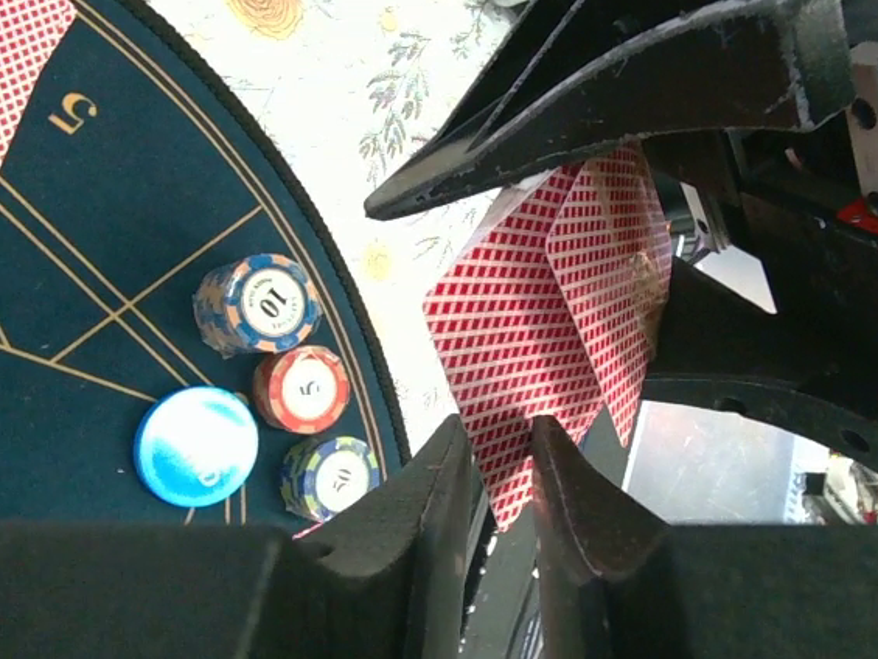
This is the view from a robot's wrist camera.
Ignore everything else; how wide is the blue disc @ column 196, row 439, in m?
0.047 metres
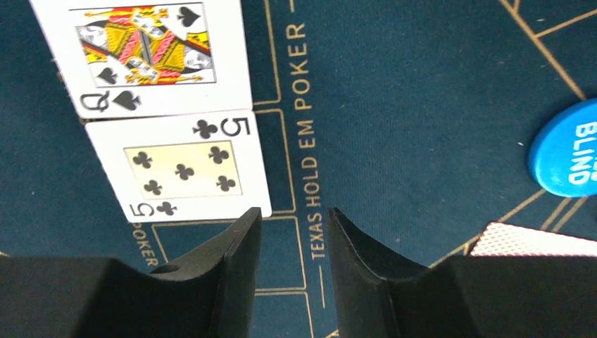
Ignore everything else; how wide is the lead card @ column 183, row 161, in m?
0.087 metres
